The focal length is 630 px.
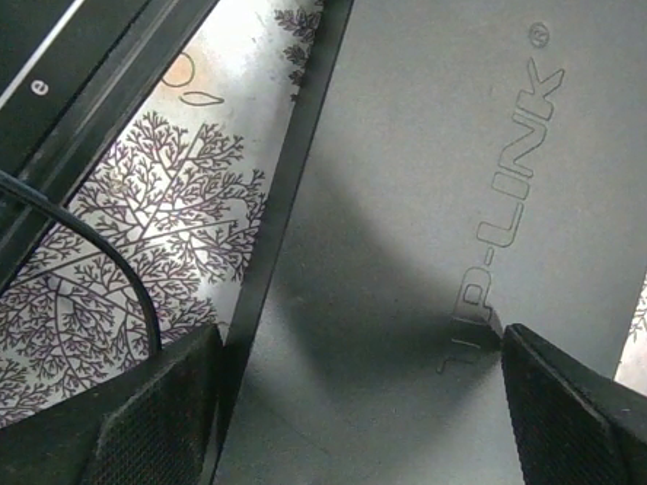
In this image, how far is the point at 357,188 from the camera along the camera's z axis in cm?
13.4

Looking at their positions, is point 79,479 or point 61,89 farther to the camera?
point 61,89

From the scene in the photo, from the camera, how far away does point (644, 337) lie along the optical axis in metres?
0.196

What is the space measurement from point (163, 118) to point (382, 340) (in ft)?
0.231

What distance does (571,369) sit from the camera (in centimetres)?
10.9

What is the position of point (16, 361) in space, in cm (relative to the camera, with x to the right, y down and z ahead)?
(-6.7, 2.6, 14.3)

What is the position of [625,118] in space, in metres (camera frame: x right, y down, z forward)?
(0.076, -0.031, 0.152)

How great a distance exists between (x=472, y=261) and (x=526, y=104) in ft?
0.128

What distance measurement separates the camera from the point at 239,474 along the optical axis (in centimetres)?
13.4

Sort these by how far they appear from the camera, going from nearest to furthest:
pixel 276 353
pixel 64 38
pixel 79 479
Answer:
pixel 79 479 → pixel 64 38 → pixel 276 353

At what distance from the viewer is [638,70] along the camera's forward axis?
0.152m

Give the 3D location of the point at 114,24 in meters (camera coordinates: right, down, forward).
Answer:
(-0.034, -0.036, 0.107)

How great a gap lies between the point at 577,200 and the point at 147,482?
0.115 metres

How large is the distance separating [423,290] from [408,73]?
48 mm

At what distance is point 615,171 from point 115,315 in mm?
127

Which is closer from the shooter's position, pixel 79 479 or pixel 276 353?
pixel 79 479

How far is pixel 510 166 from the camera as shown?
145 mm

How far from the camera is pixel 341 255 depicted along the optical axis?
5.31 inches

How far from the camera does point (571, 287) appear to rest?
0.154 meters

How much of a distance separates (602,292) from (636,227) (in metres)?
0.019

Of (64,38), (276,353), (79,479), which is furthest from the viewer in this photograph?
(276,353)

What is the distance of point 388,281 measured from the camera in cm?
13.9

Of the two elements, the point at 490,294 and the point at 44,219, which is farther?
the point at 490,294
